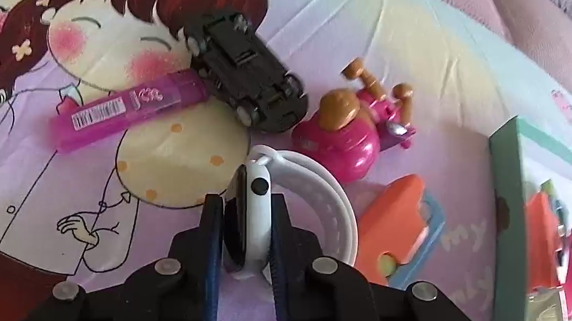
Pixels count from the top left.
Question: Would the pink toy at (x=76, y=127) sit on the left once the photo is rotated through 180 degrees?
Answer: no

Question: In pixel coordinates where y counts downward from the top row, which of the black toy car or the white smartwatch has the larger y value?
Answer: the white smartwatch

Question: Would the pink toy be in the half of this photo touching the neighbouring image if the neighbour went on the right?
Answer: no

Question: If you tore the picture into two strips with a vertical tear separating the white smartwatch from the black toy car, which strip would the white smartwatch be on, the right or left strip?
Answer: right

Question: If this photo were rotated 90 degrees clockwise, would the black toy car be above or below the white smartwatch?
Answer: above

